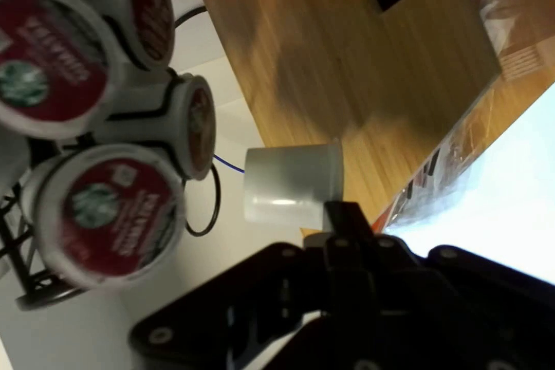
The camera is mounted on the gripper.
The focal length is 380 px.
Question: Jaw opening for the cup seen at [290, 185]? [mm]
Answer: 48 mm

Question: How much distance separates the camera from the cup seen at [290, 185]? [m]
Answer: 0.177 m

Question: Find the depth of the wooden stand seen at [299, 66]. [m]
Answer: 0.257 m

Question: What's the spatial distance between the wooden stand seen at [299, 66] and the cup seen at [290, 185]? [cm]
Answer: 11.4 cm

